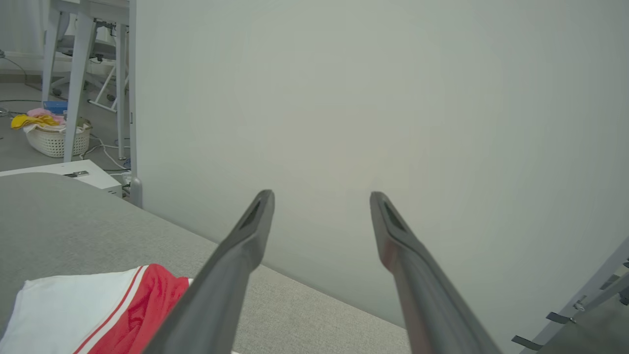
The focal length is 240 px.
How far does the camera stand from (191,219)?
0.75 meters

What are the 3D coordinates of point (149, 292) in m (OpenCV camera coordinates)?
(-0.214, 0.151, 0.307)

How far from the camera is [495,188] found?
0.45 metres

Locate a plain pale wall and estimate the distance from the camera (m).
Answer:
(443,122), 0.447 m

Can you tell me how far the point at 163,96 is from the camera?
64.5cm

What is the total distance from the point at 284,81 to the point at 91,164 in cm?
92.1

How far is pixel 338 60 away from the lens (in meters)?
0.47

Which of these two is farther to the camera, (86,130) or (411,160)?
(86,130)

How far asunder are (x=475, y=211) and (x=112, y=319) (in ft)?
1.98

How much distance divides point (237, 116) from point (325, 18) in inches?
11.40

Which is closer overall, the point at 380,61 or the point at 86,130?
the point at 380,61

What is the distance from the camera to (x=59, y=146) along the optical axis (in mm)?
1148

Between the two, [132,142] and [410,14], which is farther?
[132,142]

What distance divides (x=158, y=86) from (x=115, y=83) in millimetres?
2215

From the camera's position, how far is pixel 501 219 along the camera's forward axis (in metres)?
0.47

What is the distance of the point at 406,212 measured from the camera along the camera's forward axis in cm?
52.2

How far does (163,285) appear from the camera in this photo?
0.32 m

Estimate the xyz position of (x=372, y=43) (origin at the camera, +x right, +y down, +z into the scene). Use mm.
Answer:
(109, -247, 445)
